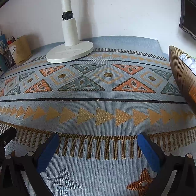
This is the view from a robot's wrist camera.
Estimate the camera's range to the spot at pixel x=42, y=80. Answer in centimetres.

about 18.5 cm

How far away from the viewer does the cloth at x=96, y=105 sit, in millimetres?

about 138 mm

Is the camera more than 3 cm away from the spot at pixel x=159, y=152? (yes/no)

yes

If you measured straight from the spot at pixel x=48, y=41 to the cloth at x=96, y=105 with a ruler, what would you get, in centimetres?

about 38.4 cm

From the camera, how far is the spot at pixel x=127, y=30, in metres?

about 0.276 m

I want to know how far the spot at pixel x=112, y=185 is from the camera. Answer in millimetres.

about 69 mm

